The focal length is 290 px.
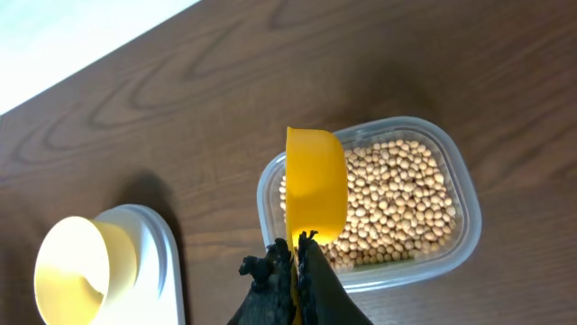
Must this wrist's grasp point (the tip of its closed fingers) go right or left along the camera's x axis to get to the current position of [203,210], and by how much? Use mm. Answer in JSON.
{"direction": "left", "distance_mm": 100}

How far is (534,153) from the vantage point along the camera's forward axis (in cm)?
24.6

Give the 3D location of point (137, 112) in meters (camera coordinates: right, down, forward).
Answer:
(-0.217, -0.071, 0.427)

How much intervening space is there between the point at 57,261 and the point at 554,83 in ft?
1.771

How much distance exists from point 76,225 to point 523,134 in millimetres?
454

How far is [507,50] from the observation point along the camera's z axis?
10.49 inches

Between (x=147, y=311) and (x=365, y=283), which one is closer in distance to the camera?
(x=365, y=283)

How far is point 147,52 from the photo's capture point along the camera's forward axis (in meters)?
0.439

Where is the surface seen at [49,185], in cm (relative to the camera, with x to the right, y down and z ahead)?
(-39.0, 4.0, 47.7)

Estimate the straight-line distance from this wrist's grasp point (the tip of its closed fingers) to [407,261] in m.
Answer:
0.153

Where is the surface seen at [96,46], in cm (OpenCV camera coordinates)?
(-29.4, -17.8, 45.2)

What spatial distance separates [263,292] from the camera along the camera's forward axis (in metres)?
0.068

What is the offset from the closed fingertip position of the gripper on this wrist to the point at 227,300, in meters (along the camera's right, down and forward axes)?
(-0.065, 0.121, 0.231)

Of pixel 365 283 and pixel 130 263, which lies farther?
pixel 130 263

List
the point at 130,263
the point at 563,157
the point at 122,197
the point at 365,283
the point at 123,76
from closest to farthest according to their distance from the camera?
the point at 365,283
the point at 563,157
the point at 130,263
the point at 122,197
the point at 123,76

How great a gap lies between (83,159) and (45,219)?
120 millimetres

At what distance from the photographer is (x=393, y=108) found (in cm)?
29.4

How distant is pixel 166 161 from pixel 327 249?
254 millimetres

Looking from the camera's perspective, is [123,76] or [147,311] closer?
[147,311]

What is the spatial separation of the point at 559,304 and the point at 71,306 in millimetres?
470

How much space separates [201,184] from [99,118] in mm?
230

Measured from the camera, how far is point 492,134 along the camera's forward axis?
259mm

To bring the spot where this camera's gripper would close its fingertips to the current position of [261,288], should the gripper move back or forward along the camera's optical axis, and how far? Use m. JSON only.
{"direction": "back", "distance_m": 0.025}

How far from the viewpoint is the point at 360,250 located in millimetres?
237

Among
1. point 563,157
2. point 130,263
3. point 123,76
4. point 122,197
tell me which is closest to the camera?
point 563,157

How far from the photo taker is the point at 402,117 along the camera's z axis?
0.220 meters

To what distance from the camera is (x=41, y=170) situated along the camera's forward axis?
19.33 inches
